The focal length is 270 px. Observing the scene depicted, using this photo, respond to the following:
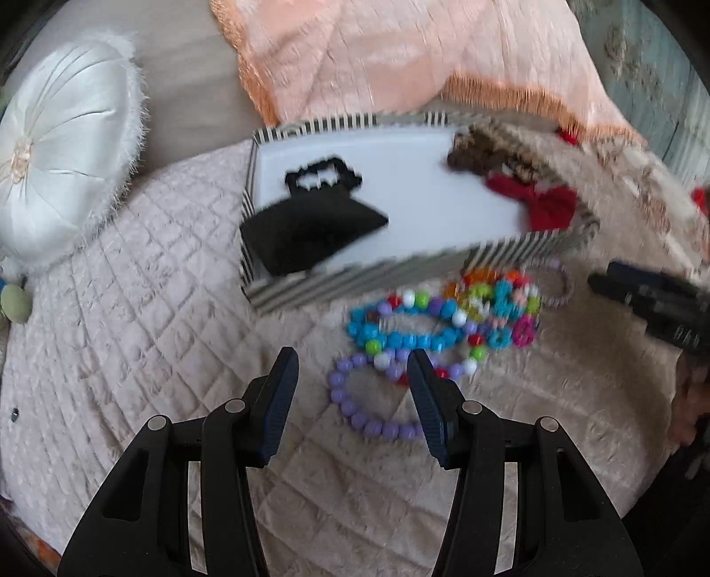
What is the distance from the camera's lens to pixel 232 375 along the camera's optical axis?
159 millimetres

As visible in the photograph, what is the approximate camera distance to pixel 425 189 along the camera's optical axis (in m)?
0.25

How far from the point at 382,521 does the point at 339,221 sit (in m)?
0.19

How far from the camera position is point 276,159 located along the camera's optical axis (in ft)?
0.94

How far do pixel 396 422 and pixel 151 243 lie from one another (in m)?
0.28

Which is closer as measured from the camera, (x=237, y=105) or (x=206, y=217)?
(x=206, y=217)

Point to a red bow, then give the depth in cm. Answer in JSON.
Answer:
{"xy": [532, 197], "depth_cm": 22.5}

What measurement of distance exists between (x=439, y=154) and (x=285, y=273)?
0.821 feet

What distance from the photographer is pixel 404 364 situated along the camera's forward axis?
0.15m

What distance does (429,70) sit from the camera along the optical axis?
29.4cm

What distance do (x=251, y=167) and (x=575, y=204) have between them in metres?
0.33

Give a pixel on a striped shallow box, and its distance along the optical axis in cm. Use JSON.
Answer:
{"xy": [390, 275], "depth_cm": 17.2}

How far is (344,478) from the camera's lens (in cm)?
12.2

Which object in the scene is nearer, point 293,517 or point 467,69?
point 293,517

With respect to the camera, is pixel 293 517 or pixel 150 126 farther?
pixel 150 126

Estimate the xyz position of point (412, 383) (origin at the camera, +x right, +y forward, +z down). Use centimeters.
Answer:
(2.5, 10.7, 3.8)

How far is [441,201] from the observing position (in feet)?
0.79

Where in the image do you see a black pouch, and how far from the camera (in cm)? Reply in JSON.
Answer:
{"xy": [310, 235], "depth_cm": 17.0}

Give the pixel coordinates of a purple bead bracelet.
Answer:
(355, 408)

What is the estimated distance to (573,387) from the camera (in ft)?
0.46

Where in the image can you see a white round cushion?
(66, 155)

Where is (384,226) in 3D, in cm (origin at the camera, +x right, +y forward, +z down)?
(2.5, 20.4, -4.9)
